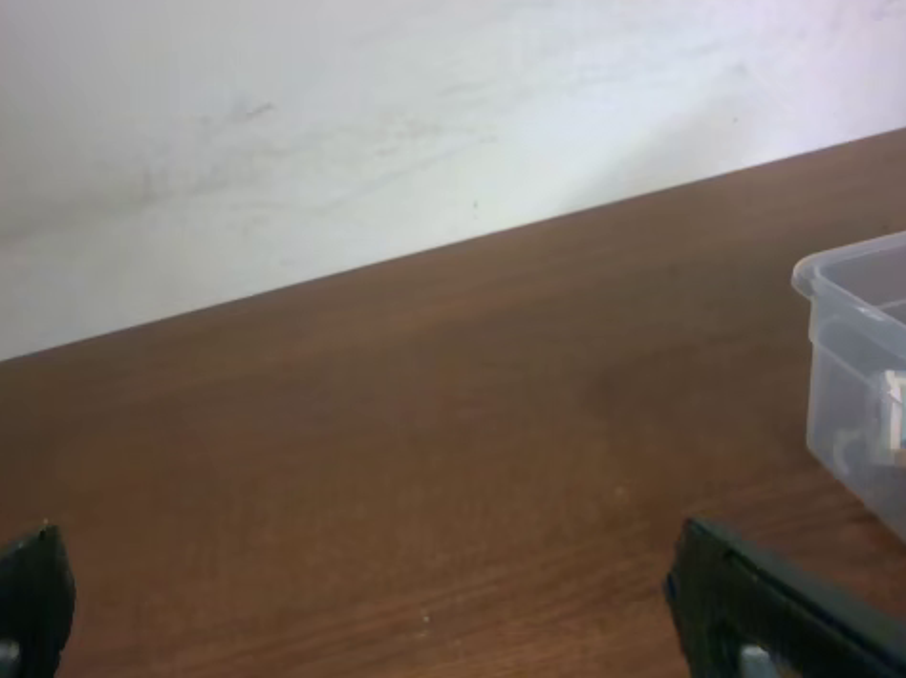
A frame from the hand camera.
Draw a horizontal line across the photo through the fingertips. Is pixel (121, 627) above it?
no
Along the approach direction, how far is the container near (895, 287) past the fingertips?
18.9 centimetres
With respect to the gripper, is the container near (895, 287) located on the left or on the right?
right
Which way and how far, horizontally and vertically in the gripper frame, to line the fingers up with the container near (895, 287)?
23.5 centimetres right, 3.0 centimetres down
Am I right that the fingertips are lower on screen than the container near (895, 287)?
yes
